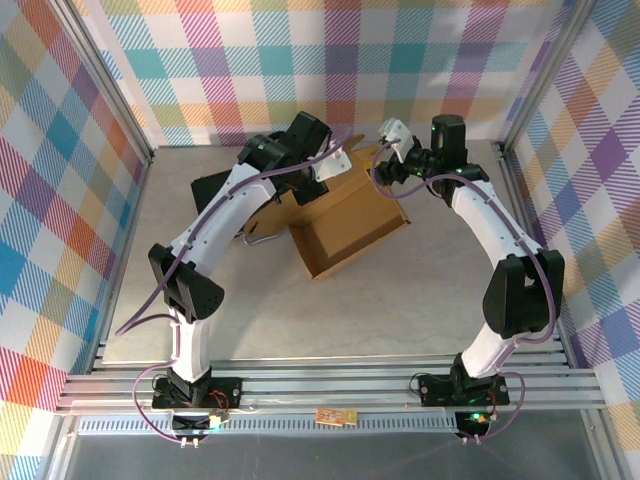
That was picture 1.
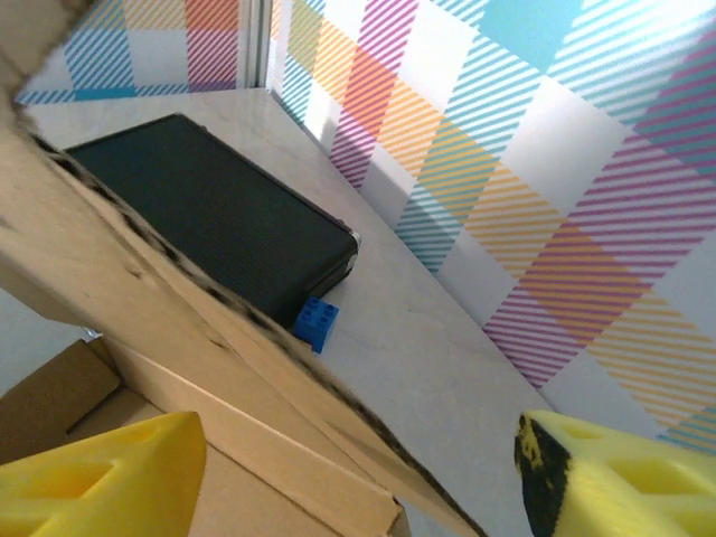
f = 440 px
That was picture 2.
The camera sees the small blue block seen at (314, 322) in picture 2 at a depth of 16.1 inches.
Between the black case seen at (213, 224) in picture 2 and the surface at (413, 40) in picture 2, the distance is 11.6 inches.
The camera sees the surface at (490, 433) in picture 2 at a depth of 16.3 inches.
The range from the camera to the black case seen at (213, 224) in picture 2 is 16.8 inches.
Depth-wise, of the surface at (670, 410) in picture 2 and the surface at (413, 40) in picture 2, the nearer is the surface at (670, 410) in picture 2.
